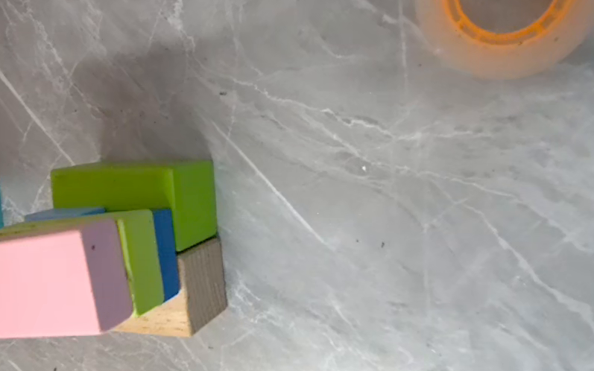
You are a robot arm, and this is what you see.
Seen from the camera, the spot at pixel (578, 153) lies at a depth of 162 millimeters.
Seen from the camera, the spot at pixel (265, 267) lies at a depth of 204 millimeters.
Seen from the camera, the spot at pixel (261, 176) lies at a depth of 200 millimeters.
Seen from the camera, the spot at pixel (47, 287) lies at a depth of 145 millimeters.
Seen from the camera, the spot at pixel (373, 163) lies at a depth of 184 millimeters.
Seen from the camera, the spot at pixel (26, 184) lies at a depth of 246 millimeters.
